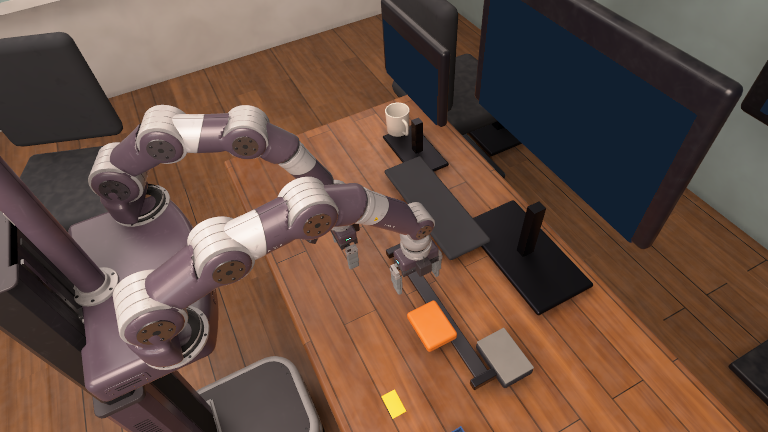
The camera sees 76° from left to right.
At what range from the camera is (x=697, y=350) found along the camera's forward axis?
204.5 centimetres

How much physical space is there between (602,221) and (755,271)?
0.684m

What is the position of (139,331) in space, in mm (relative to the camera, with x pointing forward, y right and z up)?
(790, -392, -185)

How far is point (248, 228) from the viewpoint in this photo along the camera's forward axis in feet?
2.645

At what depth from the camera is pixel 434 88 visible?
143.7 centimetres

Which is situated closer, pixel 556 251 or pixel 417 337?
pixel 417 337

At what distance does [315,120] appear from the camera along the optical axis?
3.169 metres

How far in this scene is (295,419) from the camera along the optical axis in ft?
5.635

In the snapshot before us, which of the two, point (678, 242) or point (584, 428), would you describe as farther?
point (678, 242)

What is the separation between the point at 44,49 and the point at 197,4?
169.5 cm

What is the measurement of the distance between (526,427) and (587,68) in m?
0.826

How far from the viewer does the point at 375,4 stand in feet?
12.900

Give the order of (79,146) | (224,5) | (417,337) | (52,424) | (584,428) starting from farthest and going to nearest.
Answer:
(224,5)
(79,146)
(52,424)
(417,337)
(584,428)

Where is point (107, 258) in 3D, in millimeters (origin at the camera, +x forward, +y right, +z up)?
(1052, -591, -91)

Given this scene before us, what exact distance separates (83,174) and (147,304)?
1.664m

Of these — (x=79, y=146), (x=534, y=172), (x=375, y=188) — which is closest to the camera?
(x=375, y=188)

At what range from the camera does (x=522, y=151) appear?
287.2 cm

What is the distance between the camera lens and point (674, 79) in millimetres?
789

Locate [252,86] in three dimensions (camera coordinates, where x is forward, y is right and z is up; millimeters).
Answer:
(3454, -923, 909)

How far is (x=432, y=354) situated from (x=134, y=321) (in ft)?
2.537

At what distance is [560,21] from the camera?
3.164 feet

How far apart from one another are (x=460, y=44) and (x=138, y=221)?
3051 mm

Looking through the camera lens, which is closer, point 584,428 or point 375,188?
point 584,428
